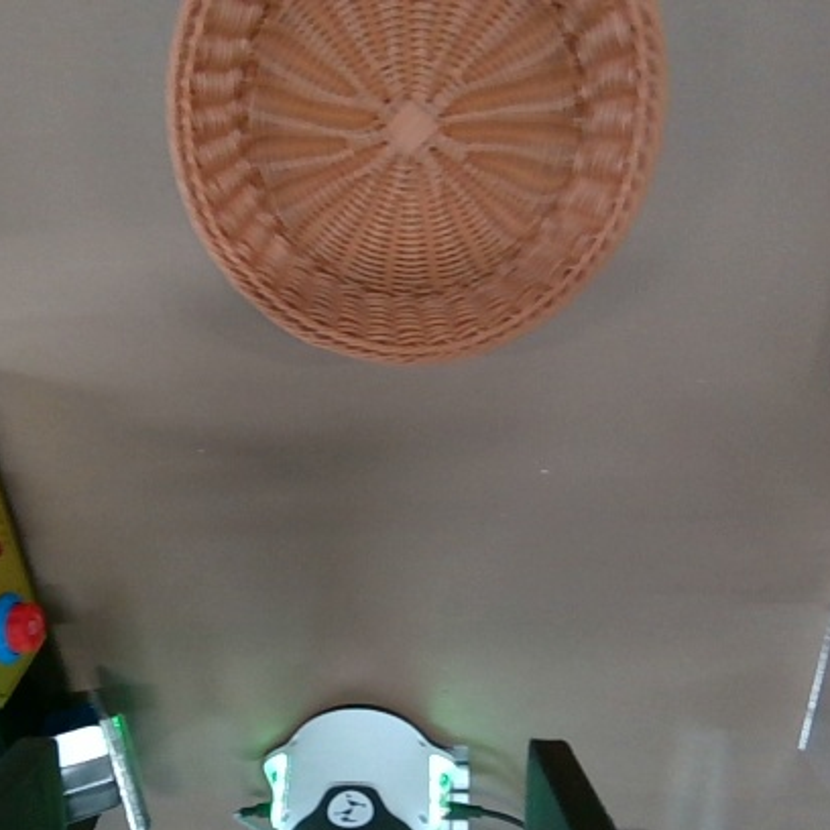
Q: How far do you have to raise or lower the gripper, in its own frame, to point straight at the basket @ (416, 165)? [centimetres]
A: up by 21 cm
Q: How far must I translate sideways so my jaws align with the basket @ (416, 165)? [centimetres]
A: right by 5 cm
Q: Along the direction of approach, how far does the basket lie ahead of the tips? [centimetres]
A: 39 cm
